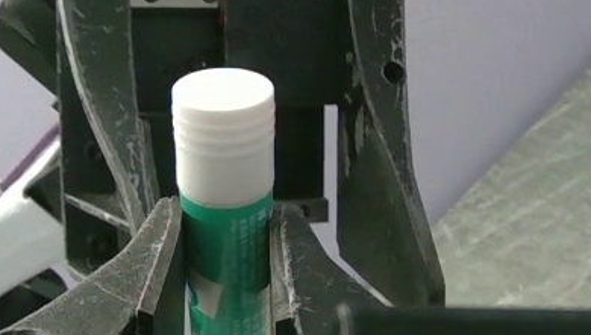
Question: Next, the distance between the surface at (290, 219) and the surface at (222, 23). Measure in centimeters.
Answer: around 11.3 centimeters

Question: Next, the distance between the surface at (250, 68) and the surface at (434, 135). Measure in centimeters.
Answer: around 63.1 centimeters

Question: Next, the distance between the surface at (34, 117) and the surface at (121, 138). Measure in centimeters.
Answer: around 65.5 centimeters

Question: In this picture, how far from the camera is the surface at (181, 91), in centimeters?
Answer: around 12.5 centimeters

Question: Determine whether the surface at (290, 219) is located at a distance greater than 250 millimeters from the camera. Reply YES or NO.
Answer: NO

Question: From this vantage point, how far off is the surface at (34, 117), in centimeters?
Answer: around 77.3 centimeters

